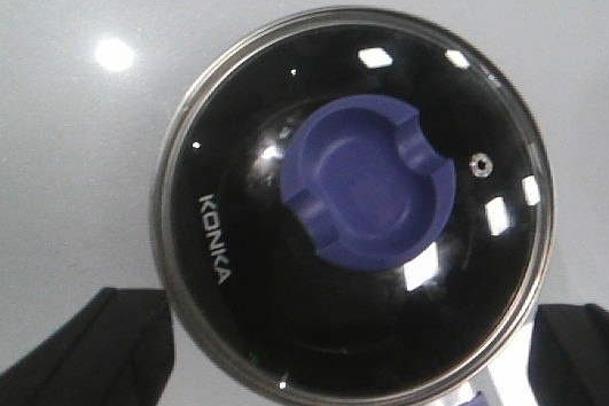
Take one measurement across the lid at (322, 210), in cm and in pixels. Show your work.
True span: about 17.1 cm
Endpoints: (153, 210), (552, 210)
Span in the image = 552 - 153 = 399 px
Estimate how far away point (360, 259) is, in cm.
18.8
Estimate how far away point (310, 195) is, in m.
0.192
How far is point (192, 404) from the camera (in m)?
0.313
